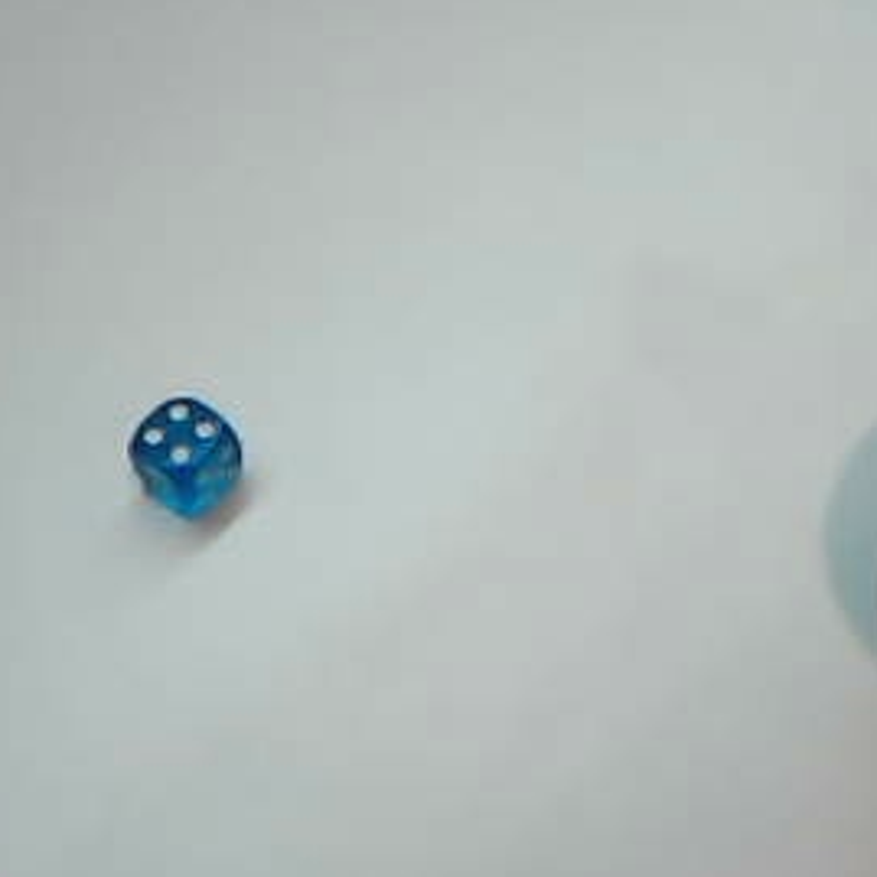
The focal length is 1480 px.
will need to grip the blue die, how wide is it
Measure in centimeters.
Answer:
1.5 centimeters
